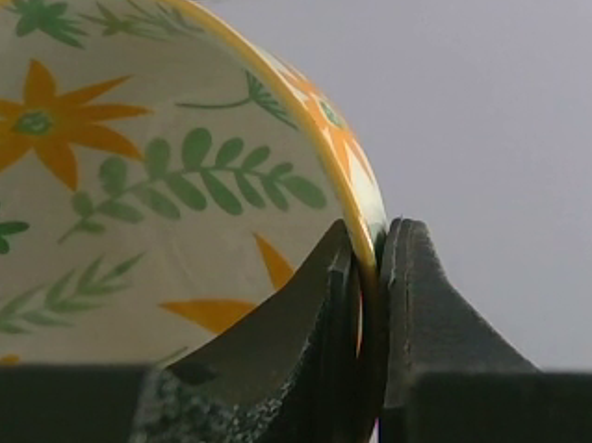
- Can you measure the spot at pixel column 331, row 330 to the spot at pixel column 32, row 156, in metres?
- Just about 0.124 m.
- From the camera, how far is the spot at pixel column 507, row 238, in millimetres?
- Maybe 664 mm.
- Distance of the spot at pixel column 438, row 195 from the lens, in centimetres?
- 66.9 cm, roughly.
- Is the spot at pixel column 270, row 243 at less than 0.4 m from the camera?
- yes
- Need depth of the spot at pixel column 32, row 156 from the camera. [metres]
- Looks like 0.189 m.
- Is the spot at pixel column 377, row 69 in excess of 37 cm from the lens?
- yes
